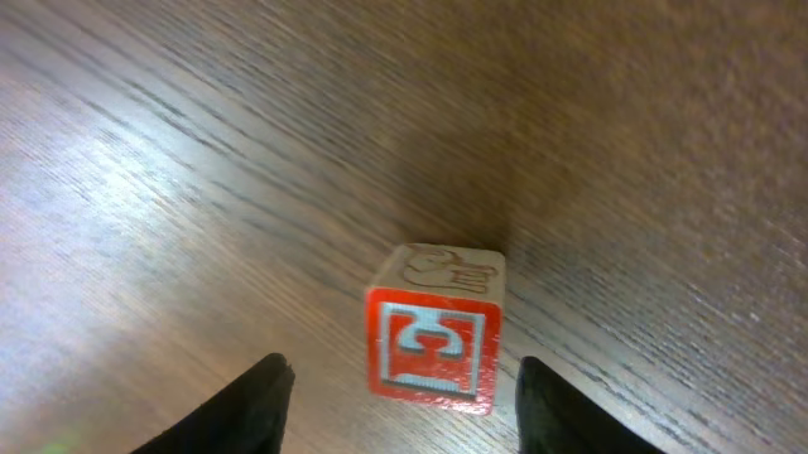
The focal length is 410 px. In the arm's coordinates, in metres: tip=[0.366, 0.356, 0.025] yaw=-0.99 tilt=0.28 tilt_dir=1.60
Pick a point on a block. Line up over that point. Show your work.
Block: pixel (436, 290)
Spot straight below the gripper: (401, 370)
Gap right in the picture ≈ 0.007 m
Gap up in the picture ≈ 0.020 m
Picture right, in the arm's axes = (cos(yaw), sin(yaw)) = (cos(-0.99), sin(-0.99)) = (0.549, -0.836)
Picture up, in the arm's axes = (-sin(yaw), cos(yaw)) = (0.836, 0.549)
Move = gap right · picture right + gap up · picture up = 0.007 · (0.549, -0.836) + 0.020 · (0.836, 0.549) = (0.021, 0.005) m
New position = tip + move = (0.366, 0.356) + (0.021, 0.005) = (0.387, 0.361) m
Length of the move = √(0.021² + 0.005²) = 0.022 m
Already lined up (within 0.02 m)? 0.022 ≥ 0.02, so no
